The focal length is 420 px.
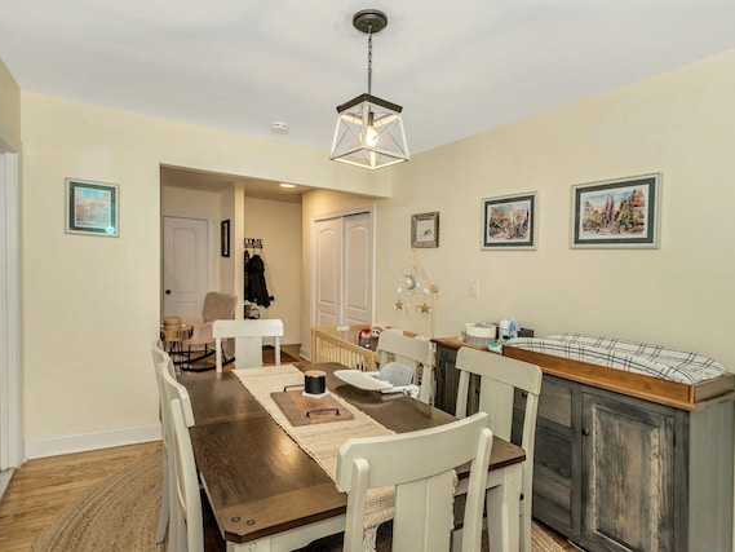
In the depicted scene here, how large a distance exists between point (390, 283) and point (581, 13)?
109 inches

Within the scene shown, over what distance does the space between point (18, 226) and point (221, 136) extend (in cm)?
147

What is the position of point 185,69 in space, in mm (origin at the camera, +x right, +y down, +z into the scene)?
(-973, -1103, 2223)

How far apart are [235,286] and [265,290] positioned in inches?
27.3

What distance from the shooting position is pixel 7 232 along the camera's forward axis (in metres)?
2.50

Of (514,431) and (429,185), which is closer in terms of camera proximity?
(514,431)

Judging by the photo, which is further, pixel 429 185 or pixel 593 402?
pixel 429 185

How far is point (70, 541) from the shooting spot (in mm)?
1941

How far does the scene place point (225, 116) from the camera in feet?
9.68

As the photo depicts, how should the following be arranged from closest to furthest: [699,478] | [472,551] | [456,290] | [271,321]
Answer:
[472,551]
[699,478]
[271,321]
[456,290]

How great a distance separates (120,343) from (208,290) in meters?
3.06

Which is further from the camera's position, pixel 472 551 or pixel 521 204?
pixel 521 204

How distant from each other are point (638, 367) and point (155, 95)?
3009mm

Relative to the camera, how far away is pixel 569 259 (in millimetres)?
2650

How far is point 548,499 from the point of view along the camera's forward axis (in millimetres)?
2182

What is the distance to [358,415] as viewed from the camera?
65.5 inches

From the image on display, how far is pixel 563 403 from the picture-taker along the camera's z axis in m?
2.12

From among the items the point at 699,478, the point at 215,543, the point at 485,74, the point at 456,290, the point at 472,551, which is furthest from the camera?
the point at 456,290

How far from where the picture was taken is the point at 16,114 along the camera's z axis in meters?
2.48

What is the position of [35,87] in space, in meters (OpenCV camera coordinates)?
(-2.05, -1.17, 2.54)

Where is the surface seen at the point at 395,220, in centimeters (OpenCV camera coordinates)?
(27, -54, 412)

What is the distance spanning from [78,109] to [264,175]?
4.33 ft

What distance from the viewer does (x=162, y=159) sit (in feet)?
10.0
